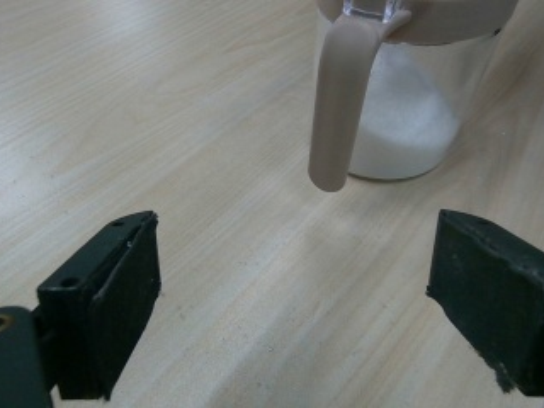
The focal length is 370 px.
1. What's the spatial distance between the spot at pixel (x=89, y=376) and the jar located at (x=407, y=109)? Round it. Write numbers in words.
fifteen centimetres
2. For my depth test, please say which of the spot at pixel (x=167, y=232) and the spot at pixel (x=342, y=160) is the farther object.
the spot at pixel (x=167, y=232)
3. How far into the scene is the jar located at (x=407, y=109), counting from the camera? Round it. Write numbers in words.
sixteen centimetres
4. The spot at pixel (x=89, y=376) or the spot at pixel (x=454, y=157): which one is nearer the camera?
the spot at pixel (x=89, y=376)
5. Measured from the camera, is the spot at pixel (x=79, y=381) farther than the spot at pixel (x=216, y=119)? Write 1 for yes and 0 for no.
0
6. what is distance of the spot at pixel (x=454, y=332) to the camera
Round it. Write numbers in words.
fifteen centimetres
